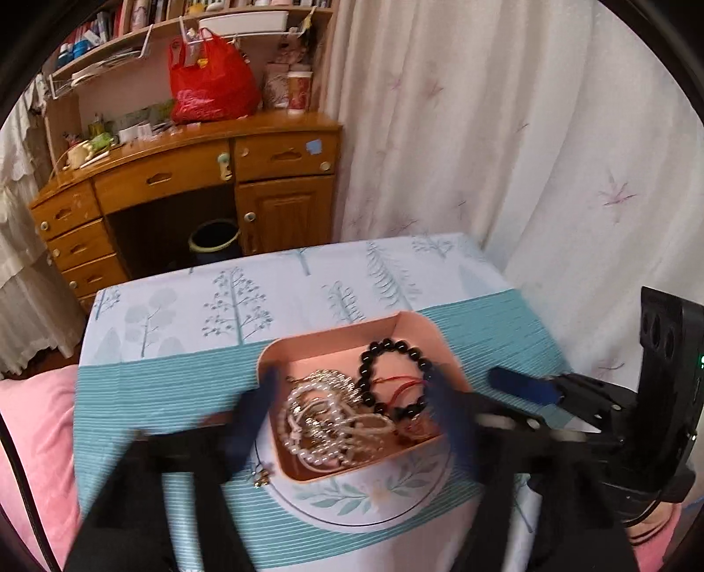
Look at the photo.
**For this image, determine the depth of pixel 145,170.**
22.4 inches

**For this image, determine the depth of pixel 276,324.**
11.8 inches

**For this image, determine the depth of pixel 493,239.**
18.4 inches

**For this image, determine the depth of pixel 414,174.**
22.3 inches

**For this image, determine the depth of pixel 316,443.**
8.2 inches

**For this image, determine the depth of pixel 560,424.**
9.4 inches

